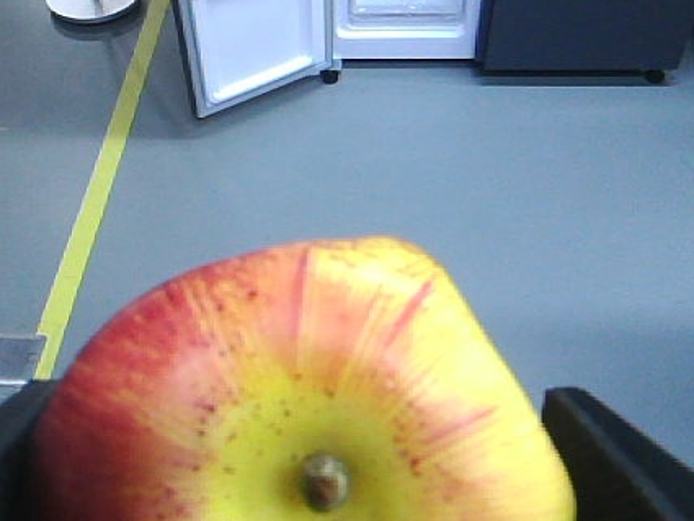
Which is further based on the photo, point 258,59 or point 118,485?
point 258,59

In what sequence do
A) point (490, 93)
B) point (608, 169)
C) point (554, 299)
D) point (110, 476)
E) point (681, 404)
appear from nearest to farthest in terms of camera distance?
point (110, 476)
point (681, 404)
point (554, 299)
point (608, 169)
point (490, 93)

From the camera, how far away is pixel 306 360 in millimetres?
102

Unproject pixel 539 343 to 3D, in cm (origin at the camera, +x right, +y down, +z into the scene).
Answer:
(35.5, 15.4, 151.5)

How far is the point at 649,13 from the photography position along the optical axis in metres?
1.89

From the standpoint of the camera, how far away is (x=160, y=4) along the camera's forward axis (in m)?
2.31

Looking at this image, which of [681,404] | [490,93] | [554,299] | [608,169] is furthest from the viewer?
[490,93]

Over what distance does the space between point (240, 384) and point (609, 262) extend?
5.366ft

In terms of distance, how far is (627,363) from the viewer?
148.7cm

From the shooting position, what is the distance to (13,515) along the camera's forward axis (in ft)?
0.32

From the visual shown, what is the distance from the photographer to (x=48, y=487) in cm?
10.0

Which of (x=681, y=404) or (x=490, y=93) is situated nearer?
(x=681, y=404)

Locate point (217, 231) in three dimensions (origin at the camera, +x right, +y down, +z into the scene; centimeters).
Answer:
(-27.6, -6.2, 170.8)

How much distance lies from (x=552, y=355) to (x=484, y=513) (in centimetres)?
145.5

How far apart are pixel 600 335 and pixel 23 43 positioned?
1.69 meters

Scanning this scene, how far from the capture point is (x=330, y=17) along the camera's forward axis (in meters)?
1.91

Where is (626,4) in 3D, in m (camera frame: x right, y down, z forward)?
(0.637, -0.588, 1.872)

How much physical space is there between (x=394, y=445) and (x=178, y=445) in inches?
1.07

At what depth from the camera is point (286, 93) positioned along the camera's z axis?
79.65 inches

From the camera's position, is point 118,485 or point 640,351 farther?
point 640,351

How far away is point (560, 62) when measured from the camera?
6.535ft

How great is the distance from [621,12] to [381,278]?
197.3 cm

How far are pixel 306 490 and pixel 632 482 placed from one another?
0.127 ft
